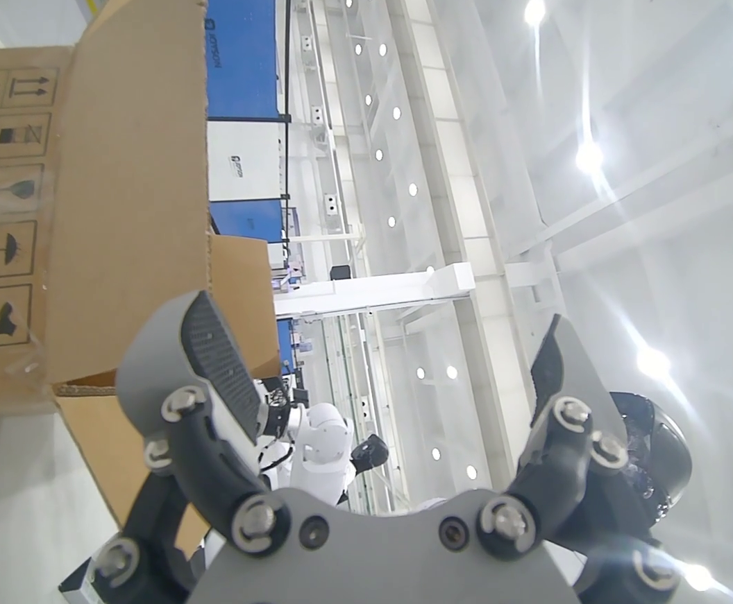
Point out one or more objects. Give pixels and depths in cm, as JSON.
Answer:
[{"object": "cardboard box", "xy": [128, 162], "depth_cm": 17.4}]

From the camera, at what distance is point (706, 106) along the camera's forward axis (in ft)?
8.76

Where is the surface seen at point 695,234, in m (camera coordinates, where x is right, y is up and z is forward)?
(3.269, 0.669, 2.956)

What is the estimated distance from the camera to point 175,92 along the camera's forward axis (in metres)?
0.16

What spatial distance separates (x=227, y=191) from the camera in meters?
3.84

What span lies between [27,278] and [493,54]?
601.1 centimetres

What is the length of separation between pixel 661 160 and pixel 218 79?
4224 mm

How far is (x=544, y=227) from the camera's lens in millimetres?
4309

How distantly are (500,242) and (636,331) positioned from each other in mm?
2138

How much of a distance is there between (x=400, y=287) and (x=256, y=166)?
117.44 inches

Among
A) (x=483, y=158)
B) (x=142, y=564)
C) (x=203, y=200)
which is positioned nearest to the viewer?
(x=142, y=564)

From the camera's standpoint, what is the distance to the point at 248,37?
7.091ft

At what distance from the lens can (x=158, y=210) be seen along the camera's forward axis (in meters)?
0.16

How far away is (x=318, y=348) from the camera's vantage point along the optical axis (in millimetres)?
7338

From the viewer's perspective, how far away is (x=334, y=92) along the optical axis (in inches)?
270.08

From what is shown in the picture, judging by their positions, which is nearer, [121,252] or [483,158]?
[121,252]

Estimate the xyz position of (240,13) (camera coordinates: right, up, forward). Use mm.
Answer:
(-800, 1813, 2016)

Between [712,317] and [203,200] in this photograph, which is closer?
[203,200]
